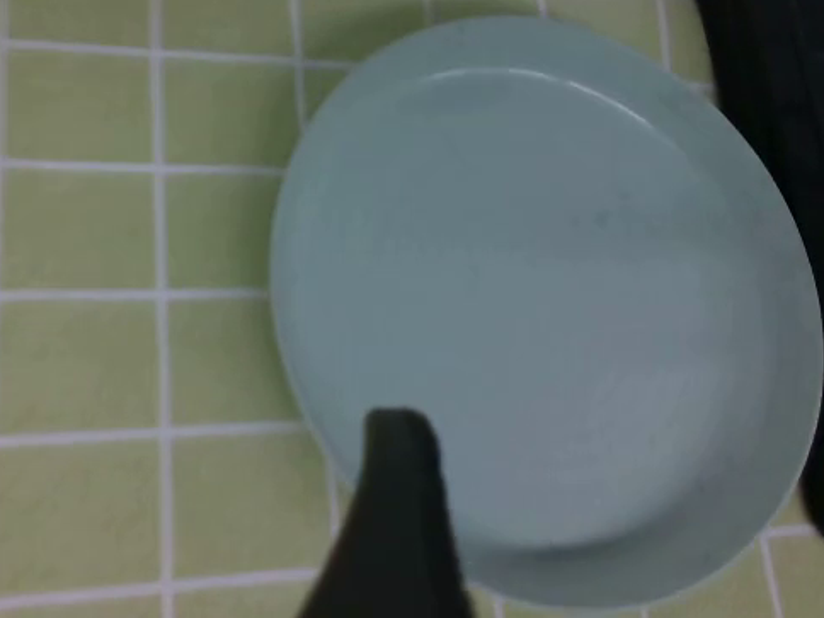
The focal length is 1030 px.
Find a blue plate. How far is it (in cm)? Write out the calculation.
Pixel: (547, 314)
Edge pixels: (311, 120), (787, 496)
Apparent size = √((787 − 311)² + (496 − 120)²) = 607 px
Actual size ≈ 19.8 cm
Distance = focal length × actual size / apparent size = 1030 × 19.8 / 607 = 33.6 cm
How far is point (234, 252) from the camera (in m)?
0.336
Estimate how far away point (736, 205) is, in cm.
38.1
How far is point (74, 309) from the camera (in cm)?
31.5
